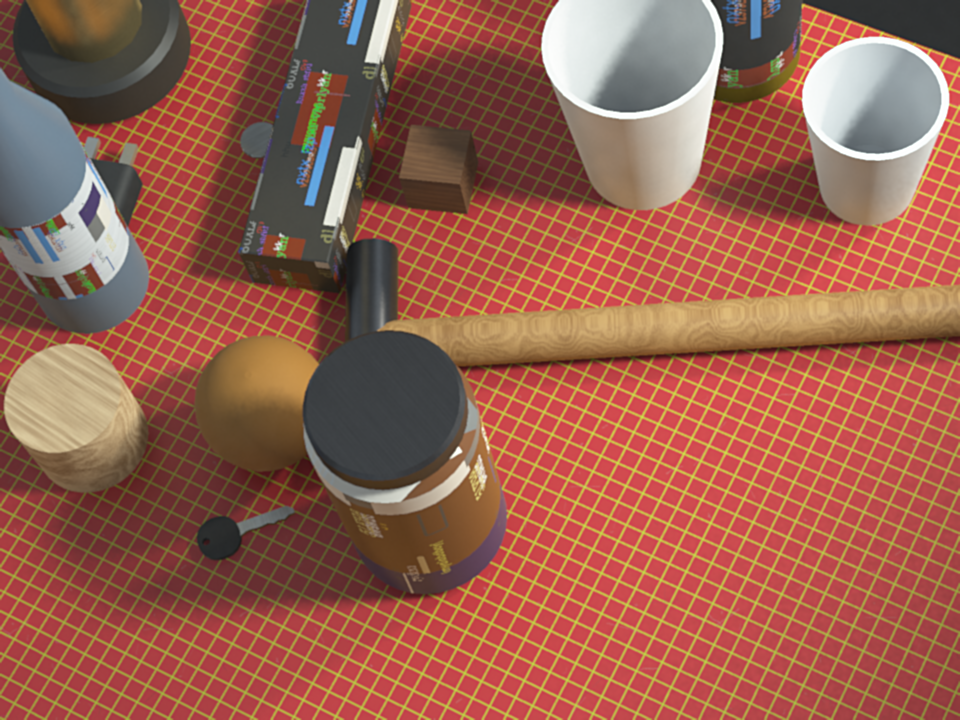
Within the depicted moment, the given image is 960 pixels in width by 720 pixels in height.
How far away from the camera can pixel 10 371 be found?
109.3 cm

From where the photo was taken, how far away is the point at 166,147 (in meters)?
1.141

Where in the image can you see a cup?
[873,118]

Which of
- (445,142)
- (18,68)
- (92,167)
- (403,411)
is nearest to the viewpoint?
(403,411)

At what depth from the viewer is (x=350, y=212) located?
108.9cm

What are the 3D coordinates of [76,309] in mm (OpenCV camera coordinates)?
(-206, -26, 1072)

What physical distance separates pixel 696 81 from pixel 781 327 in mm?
134

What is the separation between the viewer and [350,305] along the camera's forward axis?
1.060m

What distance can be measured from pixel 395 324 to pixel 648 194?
14.6 centimetres

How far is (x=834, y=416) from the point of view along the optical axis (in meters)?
1.028

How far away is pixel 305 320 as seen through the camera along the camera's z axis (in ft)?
3.561

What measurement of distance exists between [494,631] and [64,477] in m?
0.228

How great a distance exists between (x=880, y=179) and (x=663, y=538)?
0.664ft

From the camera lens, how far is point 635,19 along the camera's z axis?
104.8cm

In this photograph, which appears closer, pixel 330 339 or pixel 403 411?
pixel 403 411

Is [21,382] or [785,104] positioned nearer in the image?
[21,382]

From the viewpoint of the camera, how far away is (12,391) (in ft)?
3.375

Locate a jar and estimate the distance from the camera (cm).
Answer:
(405,460), 88.5 cm

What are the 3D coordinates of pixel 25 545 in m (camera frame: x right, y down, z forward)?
(-0.227, 0.093, 1.050)
